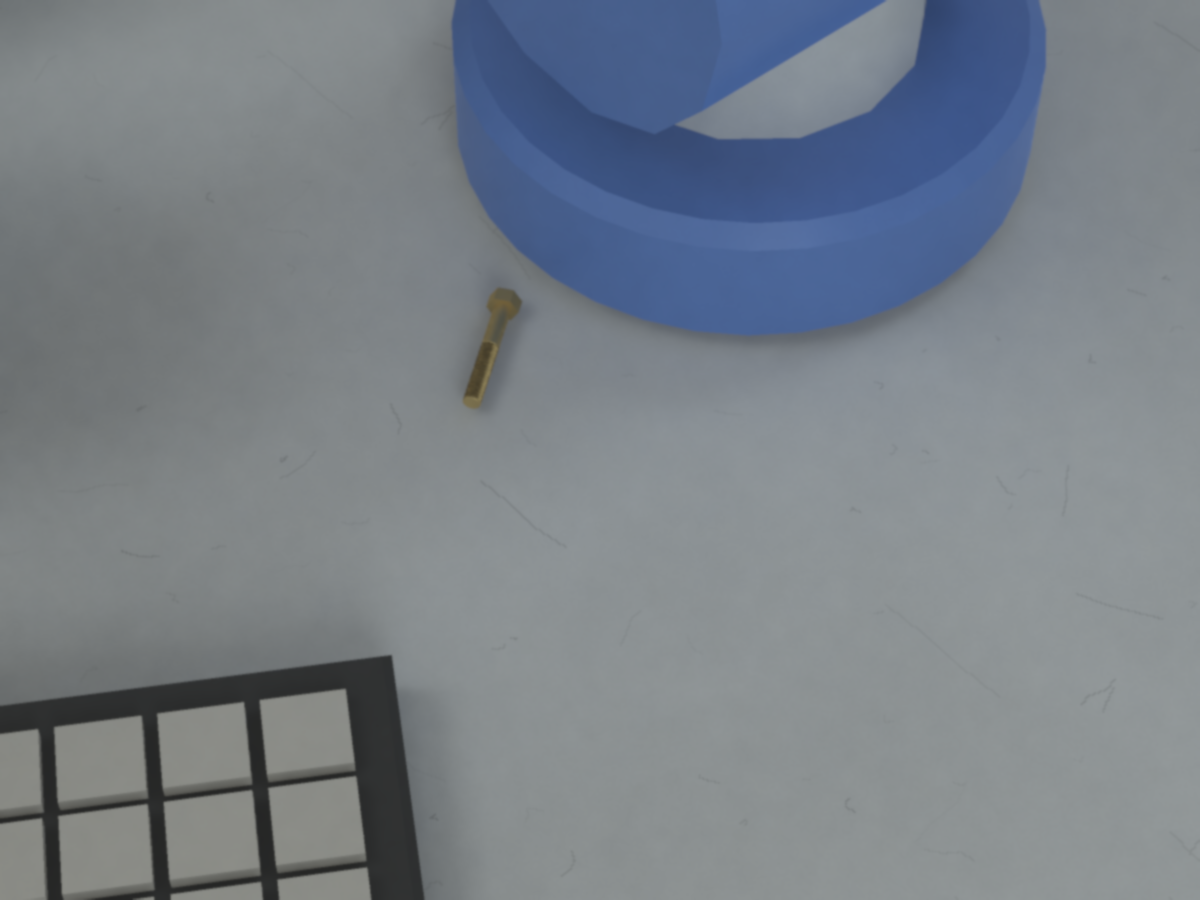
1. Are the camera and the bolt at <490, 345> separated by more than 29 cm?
yes
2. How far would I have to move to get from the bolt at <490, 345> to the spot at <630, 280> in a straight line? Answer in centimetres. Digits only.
3.2
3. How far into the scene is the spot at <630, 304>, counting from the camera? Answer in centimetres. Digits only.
59.3
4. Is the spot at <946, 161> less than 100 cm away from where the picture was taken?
yes
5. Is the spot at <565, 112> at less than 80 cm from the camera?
yes
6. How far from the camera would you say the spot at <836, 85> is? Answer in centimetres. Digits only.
57.8
